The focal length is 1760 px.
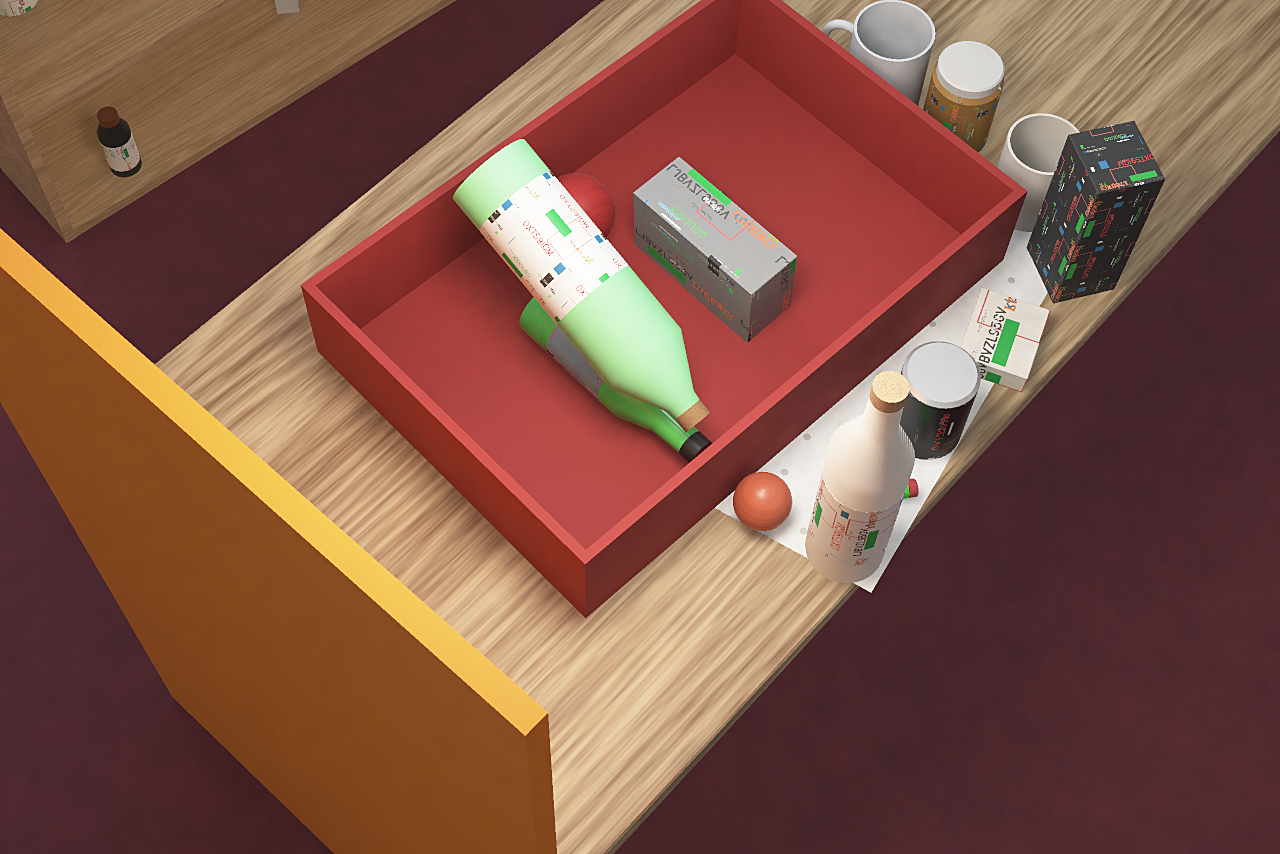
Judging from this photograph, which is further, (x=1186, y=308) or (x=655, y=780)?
(x=1186, y=308)

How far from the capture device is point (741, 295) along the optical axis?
5.668ft

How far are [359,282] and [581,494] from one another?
303 millimetres

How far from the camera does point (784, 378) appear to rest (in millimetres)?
1773

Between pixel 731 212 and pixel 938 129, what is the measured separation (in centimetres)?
23.2

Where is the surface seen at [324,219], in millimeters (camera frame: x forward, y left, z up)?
(2679, 481, 317)

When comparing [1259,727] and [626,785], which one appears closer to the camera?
[626,785]

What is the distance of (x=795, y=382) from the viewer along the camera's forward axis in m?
1.634

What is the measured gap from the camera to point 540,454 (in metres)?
1.723

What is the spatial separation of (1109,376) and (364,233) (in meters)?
1.223

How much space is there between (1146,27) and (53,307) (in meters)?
1.336

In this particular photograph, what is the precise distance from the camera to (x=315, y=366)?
1771 mm

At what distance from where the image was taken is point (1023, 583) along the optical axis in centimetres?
240.7

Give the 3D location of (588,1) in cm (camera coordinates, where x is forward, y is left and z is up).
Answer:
(290.9, 8.5, 70.5)

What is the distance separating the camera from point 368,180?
2718mm

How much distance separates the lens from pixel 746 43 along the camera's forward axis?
1951 millimetres

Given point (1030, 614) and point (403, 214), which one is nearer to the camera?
point (403, 214)
